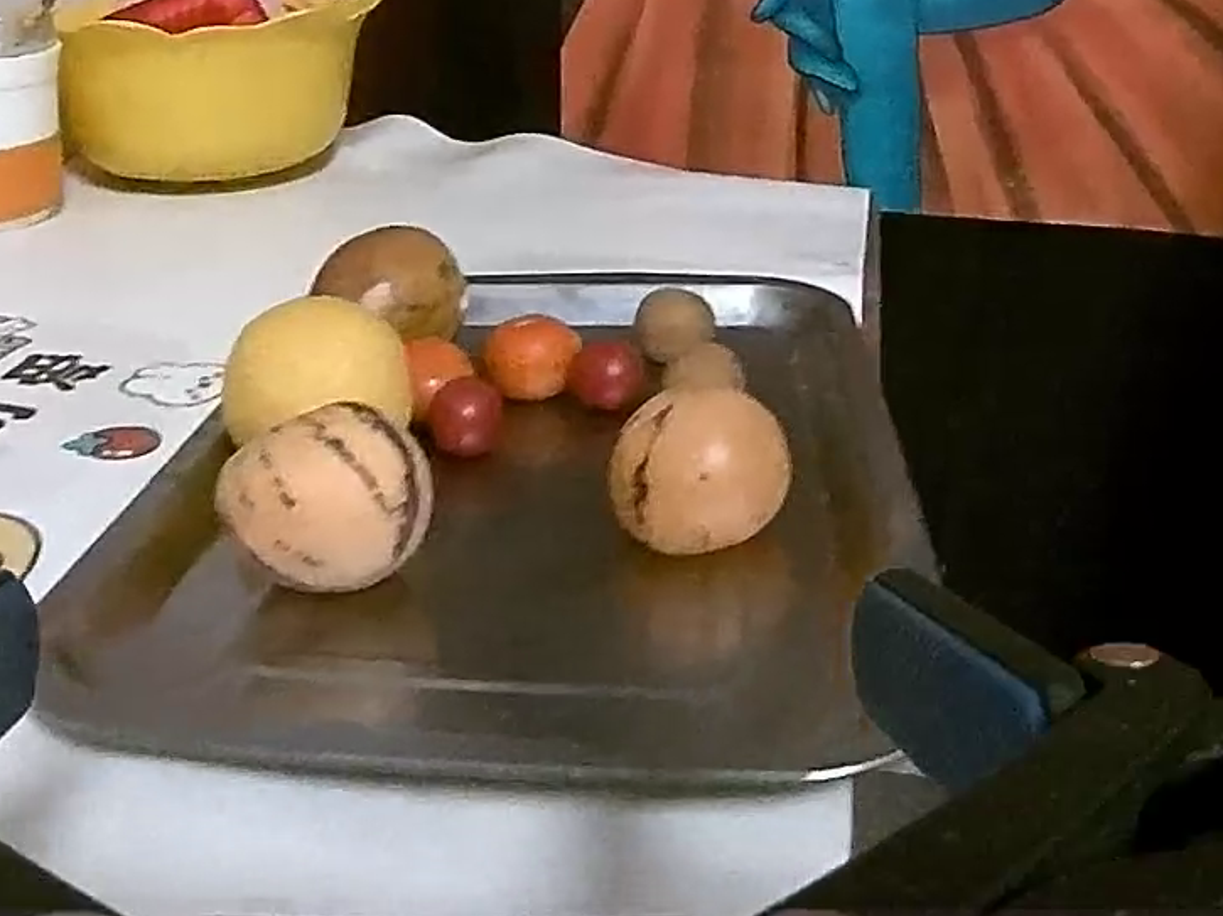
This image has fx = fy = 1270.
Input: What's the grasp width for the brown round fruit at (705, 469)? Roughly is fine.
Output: 2 in.
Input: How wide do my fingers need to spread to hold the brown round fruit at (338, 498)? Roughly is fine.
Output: 2 in.
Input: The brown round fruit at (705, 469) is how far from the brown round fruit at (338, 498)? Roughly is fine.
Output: 4 in.
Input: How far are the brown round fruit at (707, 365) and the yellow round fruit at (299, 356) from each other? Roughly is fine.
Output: 5 in.
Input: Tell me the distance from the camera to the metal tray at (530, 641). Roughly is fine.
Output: 11 in.
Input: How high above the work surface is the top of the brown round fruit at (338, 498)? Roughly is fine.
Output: 2 in.
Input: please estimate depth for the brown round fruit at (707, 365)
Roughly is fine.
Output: 15 in.
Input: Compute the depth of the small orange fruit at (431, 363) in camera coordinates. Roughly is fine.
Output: 16 in.
